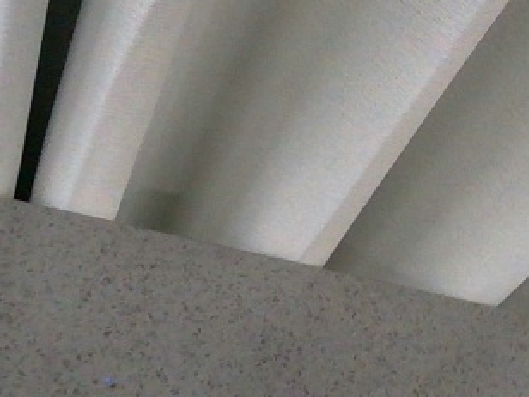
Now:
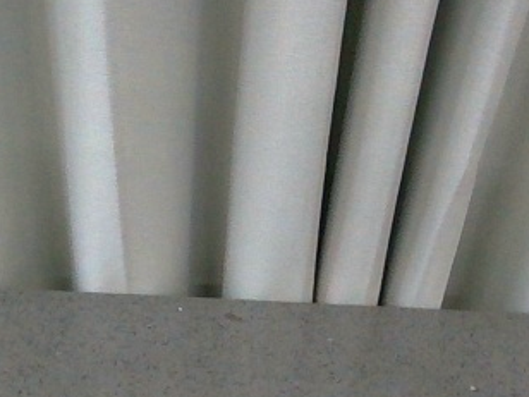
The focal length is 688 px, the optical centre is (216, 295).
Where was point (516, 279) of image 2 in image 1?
[241, 199]
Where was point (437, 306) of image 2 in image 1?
[102, 215]
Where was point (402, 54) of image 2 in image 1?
out of view
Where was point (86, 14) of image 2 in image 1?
out of view
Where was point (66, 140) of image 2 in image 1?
out of view
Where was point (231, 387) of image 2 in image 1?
out of view
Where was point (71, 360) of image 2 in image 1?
out of view
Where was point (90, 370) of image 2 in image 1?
out of view
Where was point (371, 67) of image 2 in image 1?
out of view
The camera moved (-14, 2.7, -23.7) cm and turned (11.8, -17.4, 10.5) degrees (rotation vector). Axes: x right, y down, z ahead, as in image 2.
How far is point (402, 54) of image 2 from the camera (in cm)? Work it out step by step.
In image 1: out of view, so can't triangulate
Estimated depth ≈ 46.4 cm
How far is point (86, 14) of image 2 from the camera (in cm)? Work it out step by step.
In image 1: out of view, so can't triangulate
Estimated depth ≈ 45.4 cm
